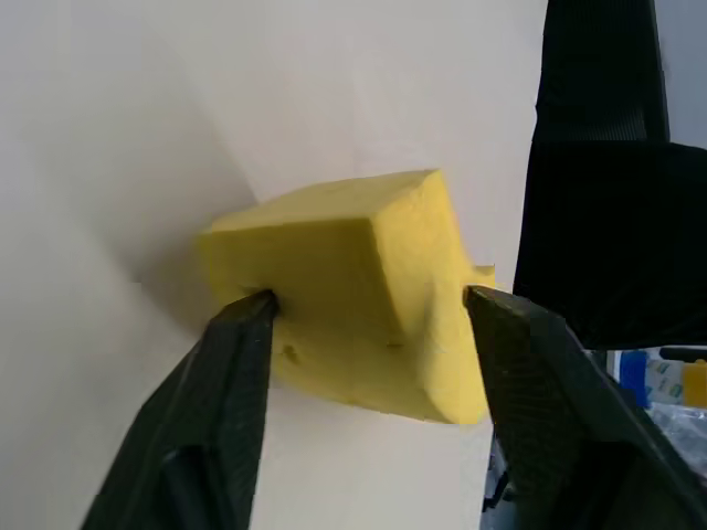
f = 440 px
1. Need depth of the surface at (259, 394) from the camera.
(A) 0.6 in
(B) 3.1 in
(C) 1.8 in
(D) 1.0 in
B
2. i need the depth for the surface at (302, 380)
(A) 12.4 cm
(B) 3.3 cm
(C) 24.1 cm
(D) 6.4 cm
A
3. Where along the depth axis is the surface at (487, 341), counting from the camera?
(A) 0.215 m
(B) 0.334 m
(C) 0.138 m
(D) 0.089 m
D
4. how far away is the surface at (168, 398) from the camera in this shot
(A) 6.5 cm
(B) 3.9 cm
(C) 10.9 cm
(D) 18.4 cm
A
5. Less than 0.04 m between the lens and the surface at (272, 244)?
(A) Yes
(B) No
B
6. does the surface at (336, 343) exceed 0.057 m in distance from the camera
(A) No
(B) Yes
B
